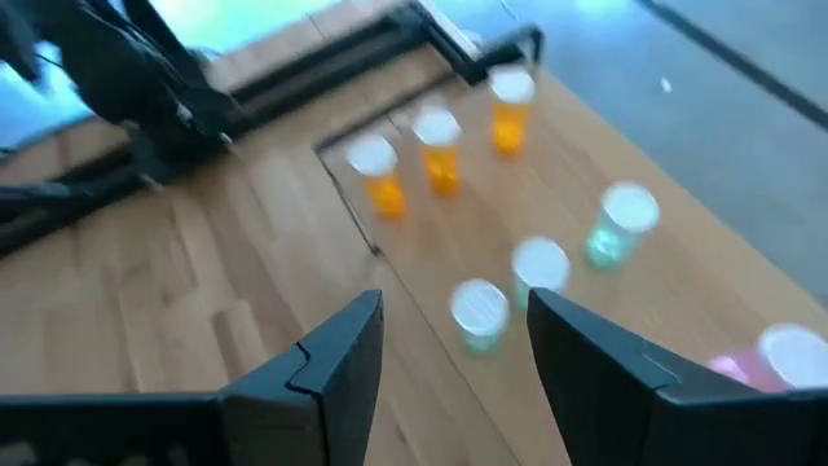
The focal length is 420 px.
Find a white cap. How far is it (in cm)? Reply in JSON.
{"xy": [479, 299], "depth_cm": 20.5}
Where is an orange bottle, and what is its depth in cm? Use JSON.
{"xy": [435, 123], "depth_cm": 25.7}
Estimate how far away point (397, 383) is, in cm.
39.3
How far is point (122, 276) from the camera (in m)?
0.48
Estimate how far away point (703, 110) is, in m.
1.44
